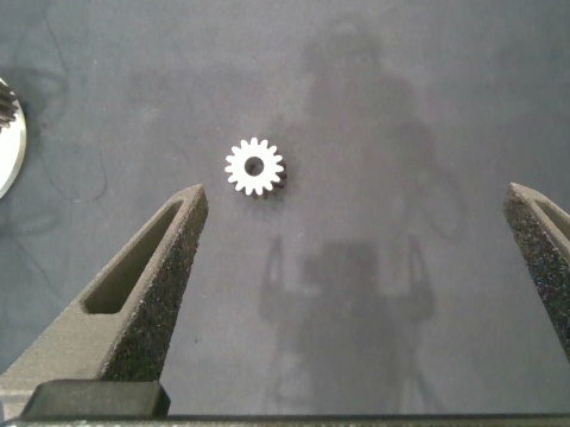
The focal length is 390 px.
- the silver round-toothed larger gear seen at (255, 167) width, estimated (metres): 0.039
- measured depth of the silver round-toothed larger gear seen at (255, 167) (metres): 0.294
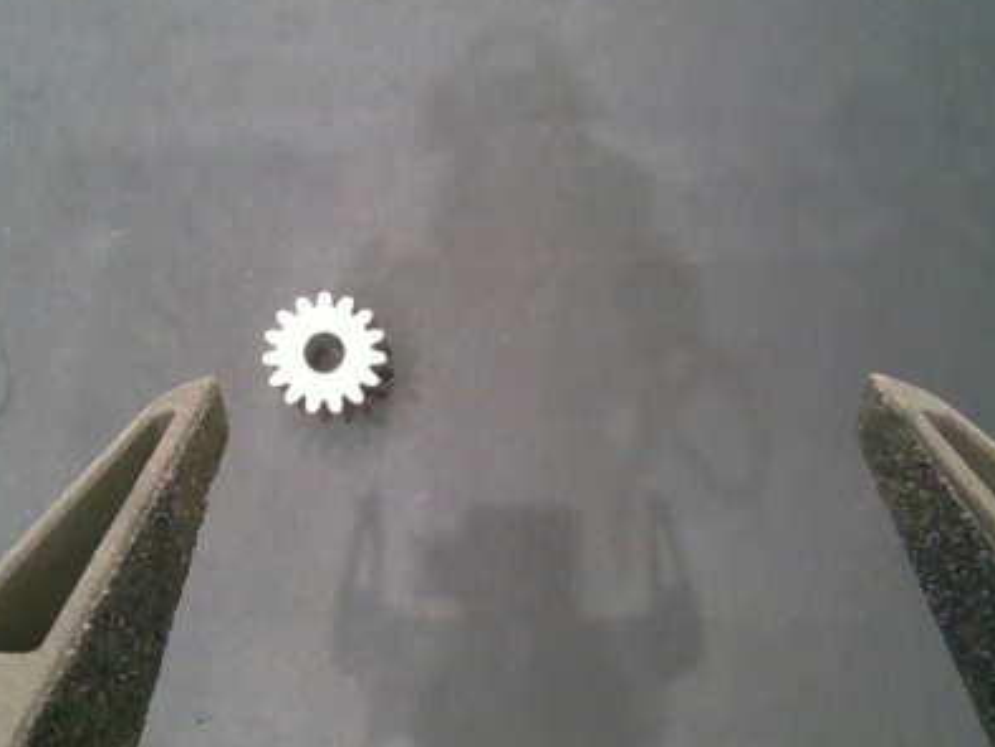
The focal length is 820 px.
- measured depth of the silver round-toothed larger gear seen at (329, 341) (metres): 0.290
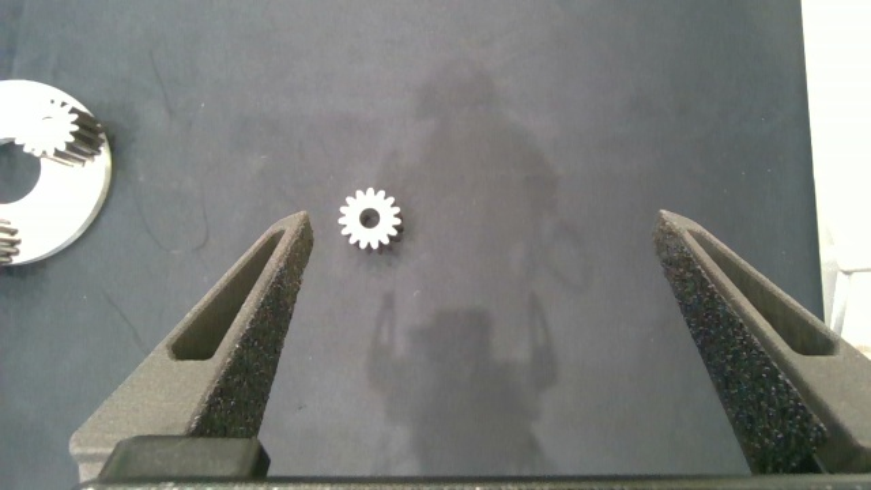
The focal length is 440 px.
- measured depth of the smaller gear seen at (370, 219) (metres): 0.316
